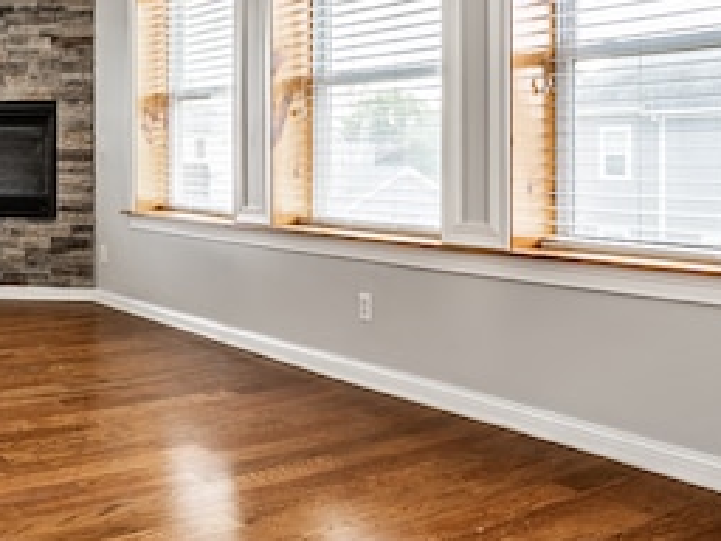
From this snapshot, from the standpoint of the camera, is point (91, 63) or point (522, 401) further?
point (91, 63)

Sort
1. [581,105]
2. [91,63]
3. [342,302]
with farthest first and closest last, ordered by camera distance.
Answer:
[91,63] → [342,302] → [581,105]

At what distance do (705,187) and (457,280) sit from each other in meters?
1.05

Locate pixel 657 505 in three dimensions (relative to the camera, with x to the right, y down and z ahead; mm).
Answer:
(829, 658, 3075)

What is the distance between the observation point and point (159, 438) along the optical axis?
3532 mm

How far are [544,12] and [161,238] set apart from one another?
302 centimetres

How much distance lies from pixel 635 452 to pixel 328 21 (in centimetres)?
239

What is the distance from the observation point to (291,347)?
192 inches

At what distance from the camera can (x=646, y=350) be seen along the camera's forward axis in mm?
3376

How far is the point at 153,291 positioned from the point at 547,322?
3.01 m

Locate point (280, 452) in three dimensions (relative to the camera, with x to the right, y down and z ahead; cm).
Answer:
(-28, 61, 343)

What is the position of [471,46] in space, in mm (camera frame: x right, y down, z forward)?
(418, -862, 3810)

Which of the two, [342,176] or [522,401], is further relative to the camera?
[342,176]

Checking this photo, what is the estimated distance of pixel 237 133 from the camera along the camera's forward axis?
16.9 feet

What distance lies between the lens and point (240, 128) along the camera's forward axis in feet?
16.9

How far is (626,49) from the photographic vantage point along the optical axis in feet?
11.2

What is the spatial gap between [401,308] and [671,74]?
148cm

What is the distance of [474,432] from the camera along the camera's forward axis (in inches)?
149

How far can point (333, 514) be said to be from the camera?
2.86 meters

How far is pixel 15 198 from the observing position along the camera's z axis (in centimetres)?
657

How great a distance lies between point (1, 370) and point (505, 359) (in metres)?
2.28

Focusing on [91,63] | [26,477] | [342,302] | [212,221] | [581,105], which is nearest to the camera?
[26,477]

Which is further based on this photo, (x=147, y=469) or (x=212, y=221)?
(x=212, y=221)
